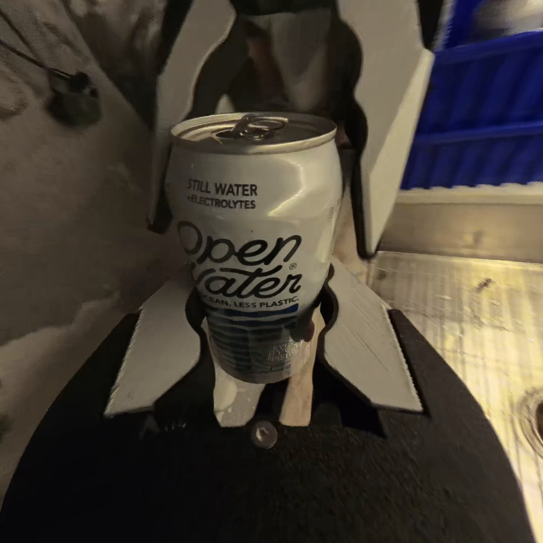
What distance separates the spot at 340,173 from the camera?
0.079 metres
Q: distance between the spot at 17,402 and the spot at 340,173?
0.163 metres
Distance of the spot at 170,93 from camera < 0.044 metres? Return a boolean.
false
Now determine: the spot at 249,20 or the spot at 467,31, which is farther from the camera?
the spot at 467,31
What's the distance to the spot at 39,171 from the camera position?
0.114 metres
